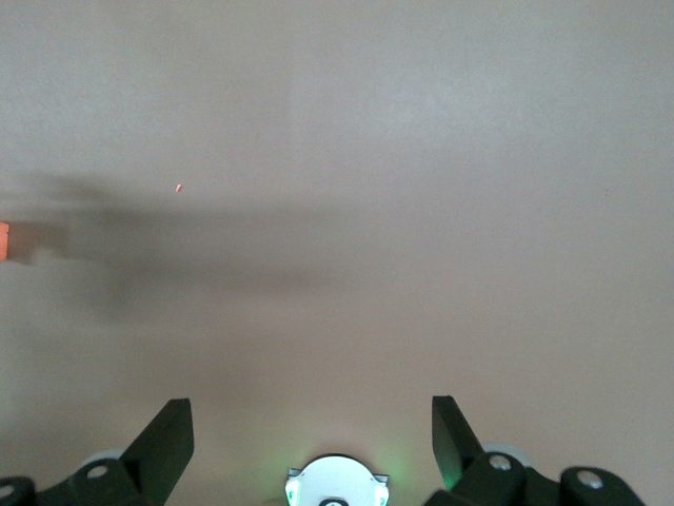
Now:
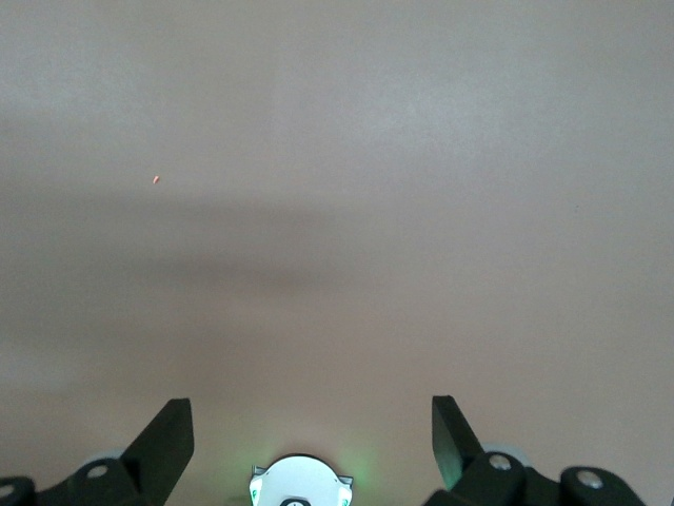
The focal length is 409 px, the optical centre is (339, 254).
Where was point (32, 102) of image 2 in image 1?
[55, 119]
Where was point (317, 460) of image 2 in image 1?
[352, 459]
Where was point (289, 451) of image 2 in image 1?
[323, 451]
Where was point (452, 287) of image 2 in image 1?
[480, 279]
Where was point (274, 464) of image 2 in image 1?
[309, 465]
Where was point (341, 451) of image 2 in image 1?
[375, 450]
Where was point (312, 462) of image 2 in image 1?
[347, 461]
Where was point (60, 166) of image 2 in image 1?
[85, 179]
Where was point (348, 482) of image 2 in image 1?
[383, 480]
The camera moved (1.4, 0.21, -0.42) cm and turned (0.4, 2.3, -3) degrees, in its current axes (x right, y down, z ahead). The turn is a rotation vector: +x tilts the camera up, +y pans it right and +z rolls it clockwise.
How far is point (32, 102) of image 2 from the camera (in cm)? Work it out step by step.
In image 1: (55, 119)
Lens distortion: small
With the camera's turn undone = (55, 119) rotated by (-0.4, -2.3, 3) degrees = (38, 103)
Disparity in x = 38 - 32 = 6 px, too small to triangulate
Estimated depth ≈ 61.0 cm
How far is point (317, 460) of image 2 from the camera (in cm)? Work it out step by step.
In image 1: (352, 459)
Lens distortion: small
With the camera's turn undone = (352, 459) rotated by (-0.4, -2.3, 3) degrees = (325, 463)
Disparity in x = 325 - 317 = 8 px, too small to triangulate
Estimated depth ≈ 74.4 cm
